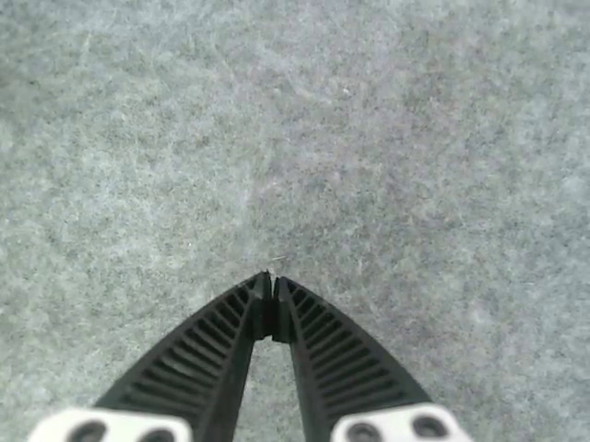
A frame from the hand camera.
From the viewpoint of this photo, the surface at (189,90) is 18 centimeters away.
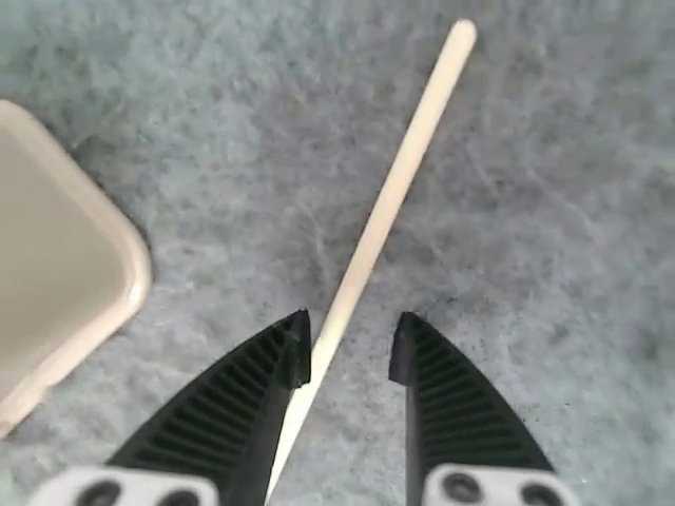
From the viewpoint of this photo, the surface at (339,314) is 13 centimeters away.
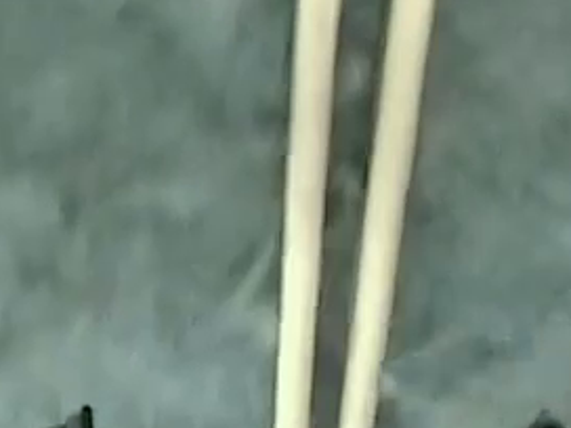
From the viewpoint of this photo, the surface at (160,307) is 14 centimeters away.
